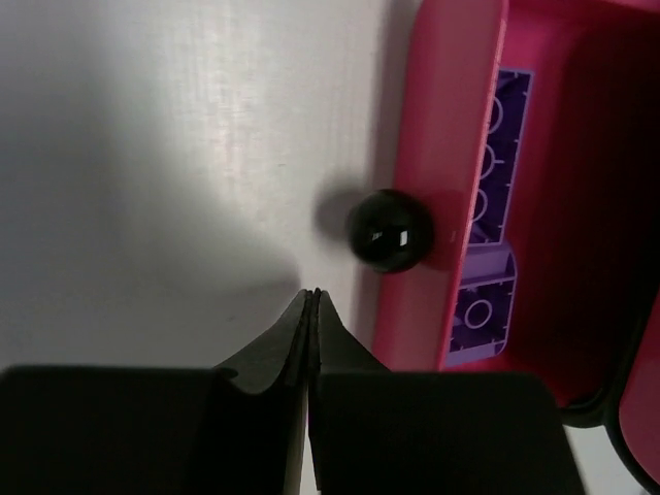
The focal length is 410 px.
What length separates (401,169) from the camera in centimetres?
15.3

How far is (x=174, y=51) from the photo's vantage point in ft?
0.380

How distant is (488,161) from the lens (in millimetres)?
143

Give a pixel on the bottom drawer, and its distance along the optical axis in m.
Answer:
(438,124), 0.130 m

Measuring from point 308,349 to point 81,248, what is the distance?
80 millimetres

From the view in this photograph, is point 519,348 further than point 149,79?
Yes

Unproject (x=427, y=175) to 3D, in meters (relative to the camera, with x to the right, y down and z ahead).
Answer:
(0.033, -0.027, 0.138)

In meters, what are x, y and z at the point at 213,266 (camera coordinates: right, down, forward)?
(-0.041, 0.005, 0.142)

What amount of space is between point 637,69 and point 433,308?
13.3 centimetres

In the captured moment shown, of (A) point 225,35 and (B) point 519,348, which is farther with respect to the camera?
(B) point 519,348

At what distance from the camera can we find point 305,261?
0.157 meters

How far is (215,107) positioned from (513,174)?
10.6 centimetres

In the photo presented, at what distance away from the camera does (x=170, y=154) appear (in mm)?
124

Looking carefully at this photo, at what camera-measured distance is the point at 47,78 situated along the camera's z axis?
106 millimetres

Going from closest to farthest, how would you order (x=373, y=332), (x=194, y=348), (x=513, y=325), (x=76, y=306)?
(x=76, y=306)
(x=194, y=348)
(x=373, y=332)
(x=513, y=325)

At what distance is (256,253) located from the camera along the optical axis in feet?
0.484

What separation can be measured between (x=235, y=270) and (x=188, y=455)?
11.9 centimetres

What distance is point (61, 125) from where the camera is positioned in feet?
0.361
